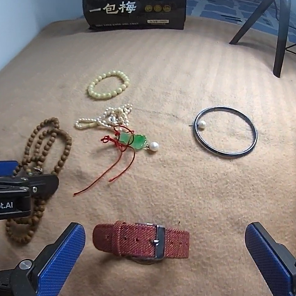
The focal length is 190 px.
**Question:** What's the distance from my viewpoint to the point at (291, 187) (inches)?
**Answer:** approximately 5.7in

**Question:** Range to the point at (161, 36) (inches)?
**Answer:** approximately 13.4in

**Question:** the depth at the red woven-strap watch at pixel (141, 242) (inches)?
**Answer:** approximately 3.6in

